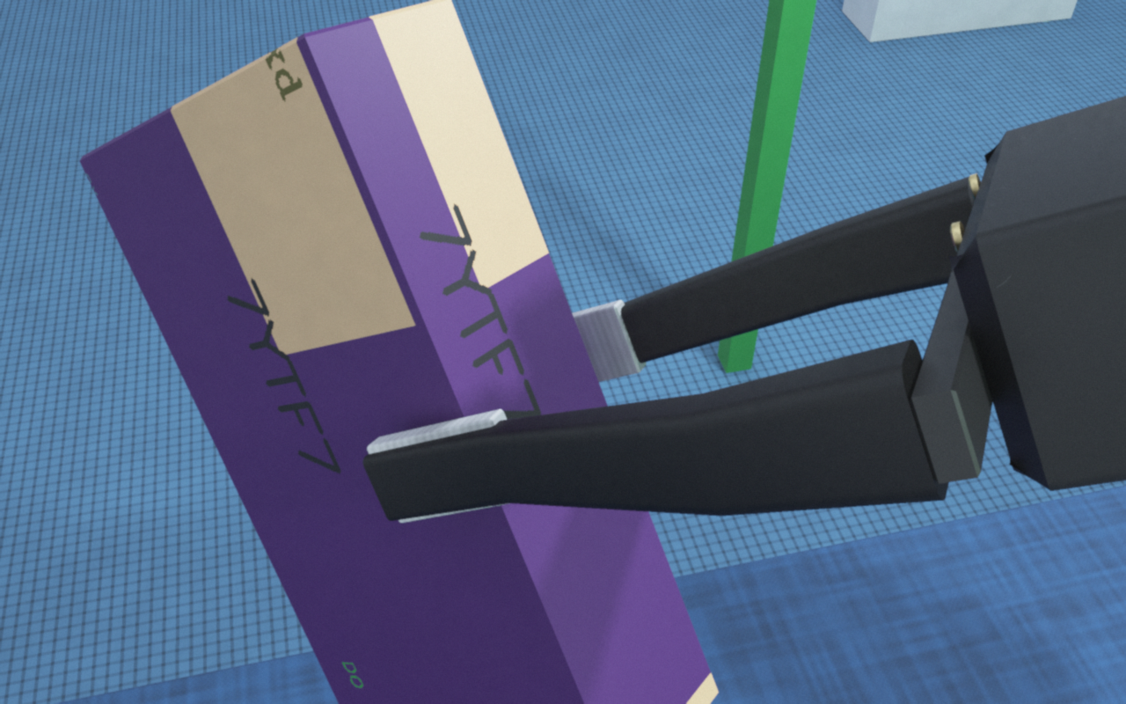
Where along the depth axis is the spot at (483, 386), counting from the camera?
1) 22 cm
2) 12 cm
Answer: 1
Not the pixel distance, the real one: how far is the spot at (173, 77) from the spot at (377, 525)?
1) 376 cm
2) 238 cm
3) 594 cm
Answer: 2
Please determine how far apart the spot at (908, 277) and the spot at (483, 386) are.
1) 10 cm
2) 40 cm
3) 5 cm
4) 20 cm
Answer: 1
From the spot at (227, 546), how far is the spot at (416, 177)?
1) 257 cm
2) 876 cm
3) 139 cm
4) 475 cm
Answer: 3
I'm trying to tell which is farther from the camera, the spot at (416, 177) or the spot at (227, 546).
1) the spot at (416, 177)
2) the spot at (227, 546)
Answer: 2
